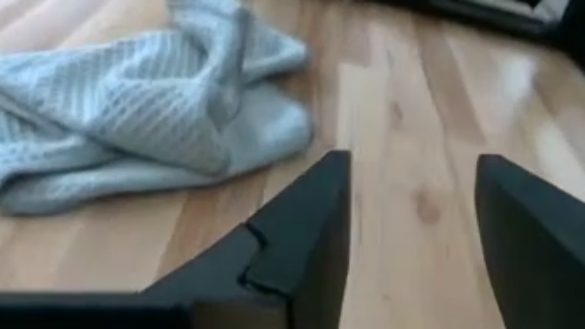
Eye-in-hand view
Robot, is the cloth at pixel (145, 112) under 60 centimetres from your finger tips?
yes
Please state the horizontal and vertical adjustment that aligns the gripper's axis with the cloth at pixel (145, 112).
15.2 centimetres to the left and 8.2 centimetres down
